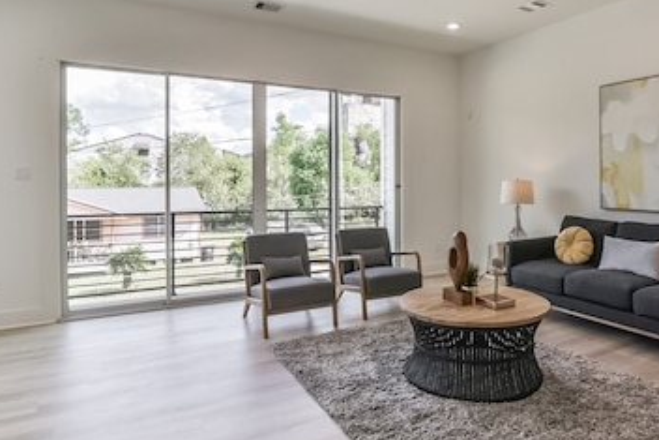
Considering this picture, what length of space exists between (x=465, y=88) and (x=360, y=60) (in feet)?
5.16

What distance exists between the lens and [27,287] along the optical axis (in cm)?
483

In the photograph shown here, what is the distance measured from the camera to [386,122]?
6127 mm

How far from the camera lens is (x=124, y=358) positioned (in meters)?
3.87

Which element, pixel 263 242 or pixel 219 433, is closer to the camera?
pixel 219 433

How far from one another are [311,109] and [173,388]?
135 inches

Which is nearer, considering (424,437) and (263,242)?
(424,437)

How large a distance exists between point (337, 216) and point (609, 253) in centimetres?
308

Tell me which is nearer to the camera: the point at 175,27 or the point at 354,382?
the point at 354,382

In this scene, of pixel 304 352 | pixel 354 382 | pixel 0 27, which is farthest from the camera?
pixel 0 27

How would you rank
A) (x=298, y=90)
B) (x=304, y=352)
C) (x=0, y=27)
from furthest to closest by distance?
(x=298, y=90) → (x=0, y=27) → (x=304, y=352)

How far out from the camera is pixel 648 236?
3.71 metres

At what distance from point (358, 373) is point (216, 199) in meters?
2.80

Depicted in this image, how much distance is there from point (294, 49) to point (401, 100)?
4.90 feet

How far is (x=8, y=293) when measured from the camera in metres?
4.78

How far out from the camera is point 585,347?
3.48 m

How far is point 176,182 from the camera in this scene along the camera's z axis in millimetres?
5201

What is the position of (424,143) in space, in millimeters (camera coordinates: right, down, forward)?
(1298, -1038, 6199)

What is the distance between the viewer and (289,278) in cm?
448

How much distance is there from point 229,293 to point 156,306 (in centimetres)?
70

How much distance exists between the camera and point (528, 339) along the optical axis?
2848 millimetres

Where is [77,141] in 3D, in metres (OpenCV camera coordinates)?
(-2.29, -0.78, 4.91)

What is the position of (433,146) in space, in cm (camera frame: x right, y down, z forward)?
(144, -100, 627)
